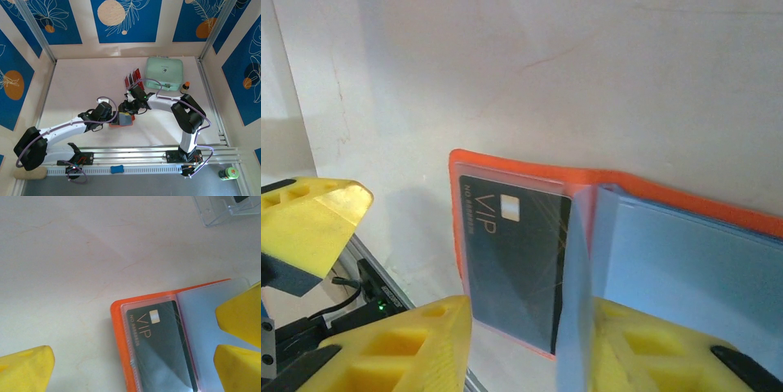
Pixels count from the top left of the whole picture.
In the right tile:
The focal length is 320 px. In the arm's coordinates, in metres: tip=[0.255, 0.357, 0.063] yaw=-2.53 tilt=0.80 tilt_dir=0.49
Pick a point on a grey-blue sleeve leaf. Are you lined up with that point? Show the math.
Grey-blue sleeve leaf: at (574, 277)
Where the gripper would land if lowered straight down: (600, 259)
Error right in the picture: about -0.007 m
Error up in the picture: about -0.010 m
Picture right, in the arm's axes = (cos(yaw), sin(yaw)) = (cos(-2.53), sin(-2.53)) = (-0.819, -0.574)
Picture up, in the arm's axes = (-sin(yaw), cos(yaw)) = (0.574, -0.819)
Move = error right * picture right + error up * picture up = -0.007 * (-0.819, -0.574) + (-0.010) * (0.574, -0.819) = (0.000, 0.012) m
Goal = tip + move = (0.255, 0.357) + (0.000, 0.012) = (0.255, 0.369) m
Length of the move = sqrt(0.000^2 + 0.012^2) = 0.012 m
Lined up (within 0.02 m)? 0.012 < 0.02, so yes
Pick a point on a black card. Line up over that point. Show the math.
Black card: at (513, 261)
Where the gripper would land if lowered straight down: (600, 259)
Error right in the picture: about -0.033 m
Error up in the picture: about -0.011 m
Picture right, in the arm's axes = (cos(yaw), sin(yaw)) = (cos(-2.53), sin(-2.53)) = (-0.819, -0.574)
Picture up, in the arm's axes = (-sin(yaw), cos(yaw)) = (0.574, -0.819)
Move = error right * picture right + error up * picture up = -0.033 * (-0.819, -0.574) + (-0.011) * (0.574, -0.819) = (0.021, 0.028) m
Goal = tip + move = (0.255, 0.357) + (0.021, 0.028) = (0.276, 0.385) m
Length of the move = sqrt(0.021^2 + 0.028^2) = 0.035 m
Lined up to begin with (within 0.02 m)? 0.035 >= 0.02, so no
